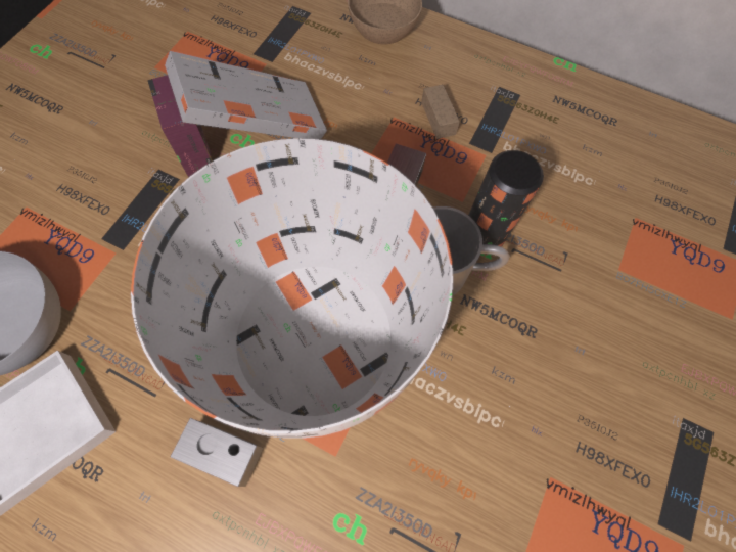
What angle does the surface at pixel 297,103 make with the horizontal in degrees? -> Roughly 33 degrees
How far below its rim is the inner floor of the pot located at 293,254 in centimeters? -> Roughly 18.8 centimetres
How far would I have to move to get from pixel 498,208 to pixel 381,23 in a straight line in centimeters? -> Roughly 39.9 centimetres
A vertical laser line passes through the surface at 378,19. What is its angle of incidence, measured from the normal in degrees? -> Roughly 0 degrees
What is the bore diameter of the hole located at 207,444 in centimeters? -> Roughly 1.9 centimetres
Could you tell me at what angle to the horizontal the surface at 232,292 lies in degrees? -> Roughly 72 degrees
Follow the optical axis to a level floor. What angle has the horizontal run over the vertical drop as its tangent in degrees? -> Roughly 23 degrees
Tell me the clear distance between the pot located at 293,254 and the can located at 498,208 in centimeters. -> Roughly 9.8 centimetres
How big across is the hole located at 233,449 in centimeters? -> Roughly 1.1 centimetres
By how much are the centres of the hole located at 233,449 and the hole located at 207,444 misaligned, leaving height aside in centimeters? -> Roughly 2.6 centimetres
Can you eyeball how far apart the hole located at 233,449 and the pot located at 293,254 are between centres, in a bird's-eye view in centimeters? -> Roughly 13.6 centimetres
